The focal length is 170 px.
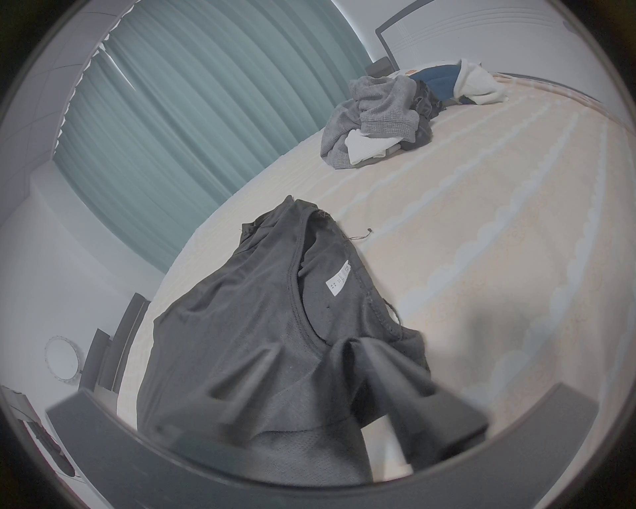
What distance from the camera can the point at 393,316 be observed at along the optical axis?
0.376ft

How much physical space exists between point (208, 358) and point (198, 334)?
0.067 m

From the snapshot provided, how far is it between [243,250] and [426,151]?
13.49 inches

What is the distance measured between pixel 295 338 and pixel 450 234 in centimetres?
16.2

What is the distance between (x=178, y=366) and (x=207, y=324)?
0.106m

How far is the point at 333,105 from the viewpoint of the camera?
111.6 cm

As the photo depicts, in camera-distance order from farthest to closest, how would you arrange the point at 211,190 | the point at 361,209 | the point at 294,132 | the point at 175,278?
1. the point at 211,190
2. the point at 294,132
3. the point at 175,278
4. the point at 361,209

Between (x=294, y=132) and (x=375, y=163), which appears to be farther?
(x=294, y=132)

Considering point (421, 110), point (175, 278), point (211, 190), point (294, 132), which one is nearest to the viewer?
point (421, 110)

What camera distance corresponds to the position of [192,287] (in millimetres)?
373

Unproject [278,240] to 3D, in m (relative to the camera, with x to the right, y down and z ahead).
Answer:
(-0.056, -0.020, 0.245)

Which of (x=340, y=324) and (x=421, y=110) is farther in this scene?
(x=421, y=110)

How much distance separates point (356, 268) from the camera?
5.88 inches

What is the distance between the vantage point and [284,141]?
1.244 meters

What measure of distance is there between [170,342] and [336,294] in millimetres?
390

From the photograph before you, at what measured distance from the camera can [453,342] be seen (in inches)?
3.20

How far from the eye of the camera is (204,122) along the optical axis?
1.016 metres

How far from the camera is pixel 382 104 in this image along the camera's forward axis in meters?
0.210

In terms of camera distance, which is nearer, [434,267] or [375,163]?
[434,267]

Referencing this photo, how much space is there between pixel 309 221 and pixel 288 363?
0.157m

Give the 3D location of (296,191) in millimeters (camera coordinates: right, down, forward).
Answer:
(-48, -146, 382)

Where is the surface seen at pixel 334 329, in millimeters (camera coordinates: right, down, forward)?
(14, 60, 129)

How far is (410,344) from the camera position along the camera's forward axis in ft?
0.300
